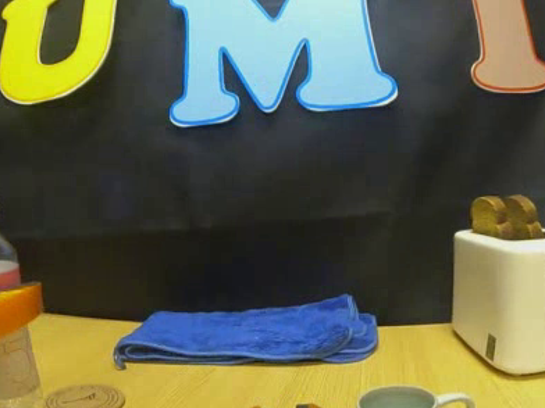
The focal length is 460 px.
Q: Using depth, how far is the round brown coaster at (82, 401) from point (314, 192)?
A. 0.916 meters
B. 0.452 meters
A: B.
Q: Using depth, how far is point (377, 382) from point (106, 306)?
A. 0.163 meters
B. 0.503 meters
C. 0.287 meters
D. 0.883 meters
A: B.
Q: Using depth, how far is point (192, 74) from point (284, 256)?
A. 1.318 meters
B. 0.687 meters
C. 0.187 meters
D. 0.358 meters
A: D.
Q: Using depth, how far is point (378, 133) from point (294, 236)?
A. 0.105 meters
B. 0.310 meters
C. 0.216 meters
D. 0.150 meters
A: C.
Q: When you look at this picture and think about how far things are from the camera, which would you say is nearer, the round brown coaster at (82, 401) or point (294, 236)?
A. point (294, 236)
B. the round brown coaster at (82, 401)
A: B.
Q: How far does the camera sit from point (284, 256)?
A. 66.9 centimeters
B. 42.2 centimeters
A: A.
